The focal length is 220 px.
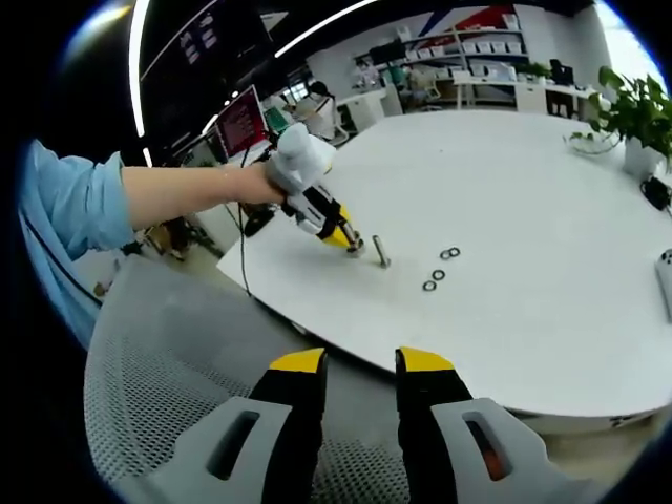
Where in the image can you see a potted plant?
(630,116)

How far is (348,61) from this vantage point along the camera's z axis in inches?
149.77

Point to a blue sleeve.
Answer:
(74, 215)

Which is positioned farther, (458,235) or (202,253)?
(202,253)

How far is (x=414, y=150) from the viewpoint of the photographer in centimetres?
64.1

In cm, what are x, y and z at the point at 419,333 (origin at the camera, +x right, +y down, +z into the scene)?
(8.4, 10.0, 25.1)

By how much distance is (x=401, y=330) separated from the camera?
262 millimetres

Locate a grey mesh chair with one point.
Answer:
(168, 398)

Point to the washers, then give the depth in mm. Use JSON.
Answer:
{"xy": [438, 274], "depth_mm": 300}

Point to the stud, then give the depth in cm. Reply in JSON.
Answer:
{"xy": [380, 252], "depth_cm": 33.3}

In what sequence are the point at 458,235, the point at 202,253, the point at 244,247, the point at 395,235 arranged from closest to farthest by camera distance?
the point at 458,235, the point at 395,235, the point at 244,247, the point at 202,253

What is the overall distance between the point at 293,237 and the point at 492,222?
1.408 feet

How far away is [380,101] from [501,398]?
4.27 meters

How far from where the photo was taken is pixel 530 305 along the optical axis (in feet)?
0.68

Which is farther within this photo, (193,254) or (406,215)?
(193,254)

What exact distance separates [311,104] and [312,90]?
0.584 ft

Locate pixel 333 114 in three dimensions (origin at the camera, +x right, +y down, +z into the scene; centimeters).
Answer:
(-20.3, -158.6, 221.8)

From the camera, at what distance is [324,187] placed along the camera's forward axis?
0.35m

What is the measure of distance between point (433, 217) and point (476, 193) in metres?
0.12

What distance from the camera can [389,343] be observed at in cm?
25.6

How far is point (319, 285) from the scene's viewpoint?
37.4 centimetres

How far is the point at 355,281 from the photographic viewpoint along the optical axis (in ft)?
1.15
